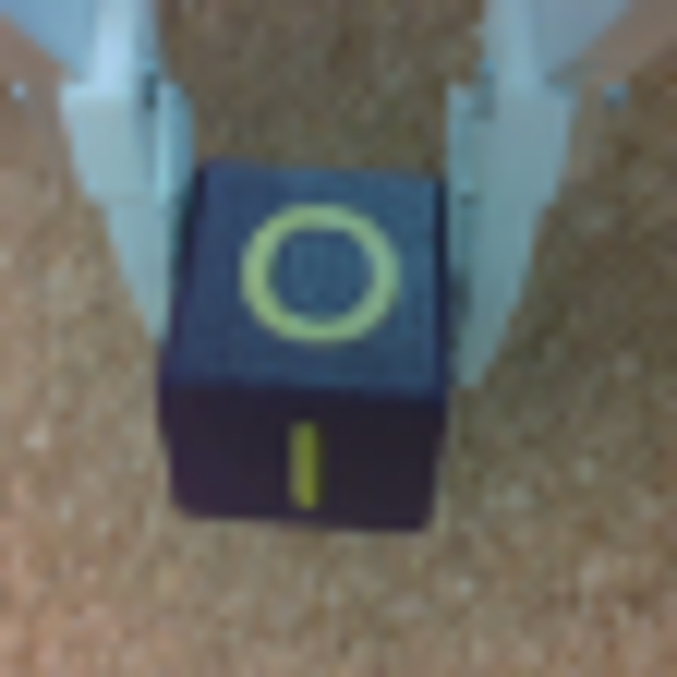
Could you tell me how far apart the surface at (90,658) and the surface at (658,90) really are?
a. 15.1 cm b. 24.2 cm
a

Could you tell me how far apart the surface at (272,151) and the surface at (223,308) really are?
a. 8.2 cm b. 4.4 cm
a

Could you tell me how far apart the surface at (90,598) and the surface at (332,211) really are?
a. 8.3 cm b. 14.0 cm
a

Depth order question: does the surface at (54,380) come after the surface at (223,308) going away from the camera?
a. Yes b. No
a

Estimate the distance between the camera and the surface at (90,598).
a. 36.0 cm b. 21.8 cm c. 59.7 cm
b

Give me the depth of the surface at (272,151).
a. 52.9 cm b. 24.7 cm
b

The surface at (90,658) — depth?
a. 21.4 cm b. 12.5 cm c. 36.7 cm
a

